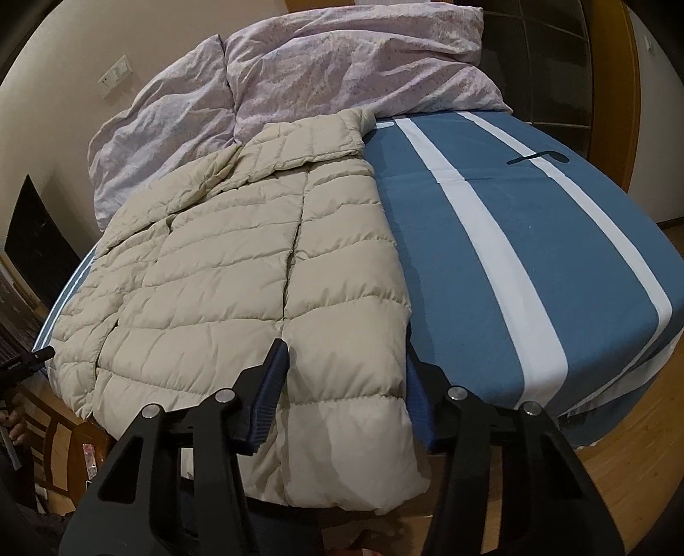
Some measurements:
how far away is pixel (433, 245) from the camera in this shot
Measure in cm. Just the number.

17.5

Is pixel (445, 128) located more distant from the camera compared to pixel (435, 403)? (Y/N)

Y.

Range to pixel (311, 74)? Measure in cm. Just the number.

39.9

Is pixel (202, 275) more distant from the camera than 7 cm? (Y/N)

Y.

